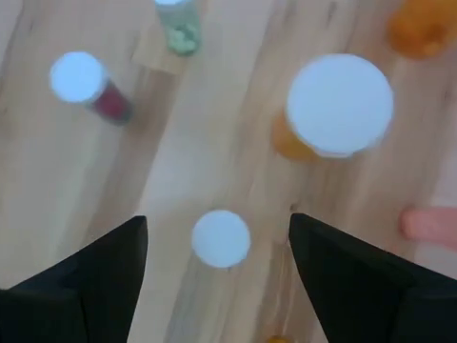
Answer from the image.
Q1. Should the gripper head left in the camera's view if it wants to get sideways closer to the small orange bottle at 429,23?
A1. no

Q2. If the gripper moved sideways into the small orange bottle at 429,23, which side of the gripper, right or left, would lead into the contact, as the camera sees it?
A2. right

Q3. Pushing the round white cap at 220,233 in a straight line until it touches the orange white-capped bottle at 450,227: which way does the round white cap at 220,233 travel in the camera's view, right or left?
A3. right

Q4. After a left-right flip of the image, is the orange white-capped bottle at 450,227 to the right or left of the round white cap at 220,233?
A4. left

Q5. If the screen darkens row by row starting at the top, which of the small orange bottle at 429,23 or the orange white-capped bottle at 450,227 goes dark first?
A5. the small orange bottle

